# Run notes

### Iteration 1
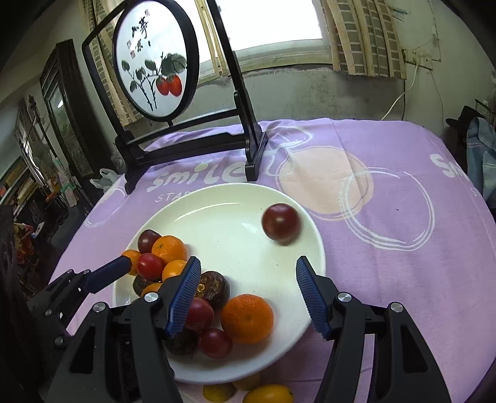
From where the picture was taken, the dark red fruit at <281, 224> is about 0.19 metres away.
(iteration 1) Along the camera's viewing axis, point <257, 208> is 0.25 metres out.
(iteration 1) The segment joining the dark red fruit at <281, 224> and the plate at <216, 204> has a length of 0.12 metres.

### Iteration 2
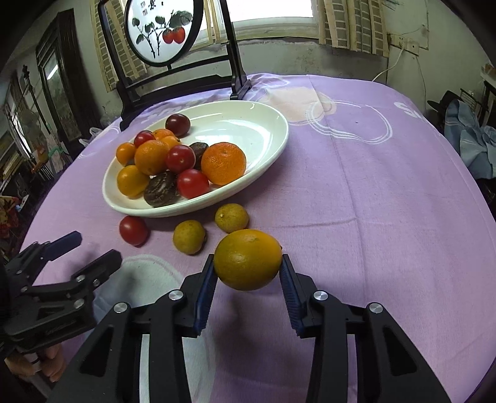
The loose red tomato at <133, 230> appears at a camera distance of 0.16 metres.
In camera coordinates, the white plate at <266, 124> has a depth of 0.24 metres.

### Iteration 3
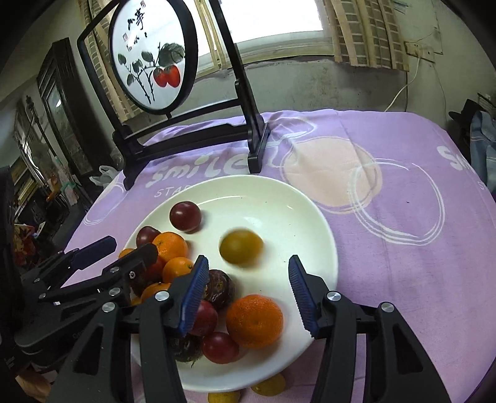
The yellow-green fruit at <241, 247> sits 0.17 metres from the camera.
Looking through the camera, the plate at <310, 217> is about 0.19 metres away.
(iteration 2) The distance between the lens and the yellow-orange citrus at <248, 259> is 0.10 metres.
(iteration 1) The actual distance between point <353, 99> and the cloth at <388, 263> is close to 0.88 metres.
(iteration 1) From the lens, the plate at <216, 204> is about 0.27 metres away.
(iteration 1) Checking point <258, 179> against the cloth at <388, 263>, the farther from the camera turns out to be point <258, 179>.
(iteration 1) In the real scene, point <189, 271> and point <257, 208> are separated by 0.16 metres, point to point.
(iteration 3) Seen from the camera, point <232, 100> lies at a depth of 0.29 metres.
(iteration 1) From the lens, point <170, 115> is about 0.33 metres away.
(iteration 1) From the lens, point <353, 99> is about 0.70 metres away.
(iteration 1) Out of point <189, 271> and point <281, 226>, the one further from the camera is point <281, 226>.
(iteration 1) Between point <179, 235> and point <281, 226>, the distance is 0.15 metres.
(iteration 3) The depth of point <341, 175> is 0.24 metres.
